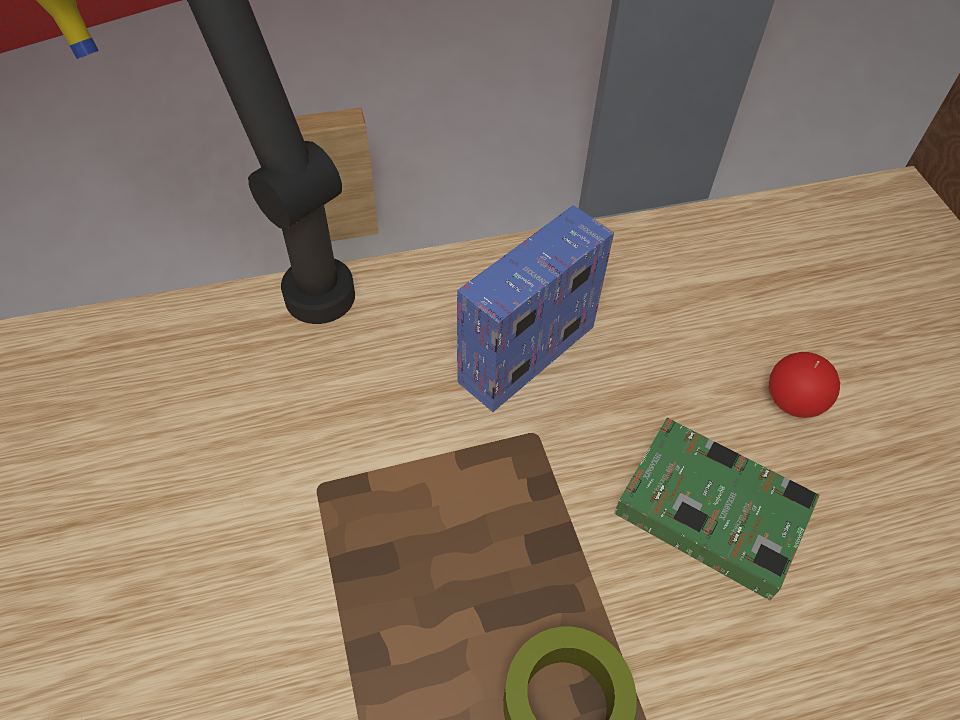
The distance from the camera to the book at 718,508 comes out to 82 cm.
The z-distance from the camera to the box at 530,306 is 81 cm.
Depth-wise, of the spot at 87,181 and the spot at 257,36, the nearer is the spot at 257,36.
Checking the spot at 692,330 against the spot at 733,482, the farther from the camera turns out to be the spot at 692,330.
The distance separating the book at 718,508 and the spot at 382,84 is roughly 227 cm.
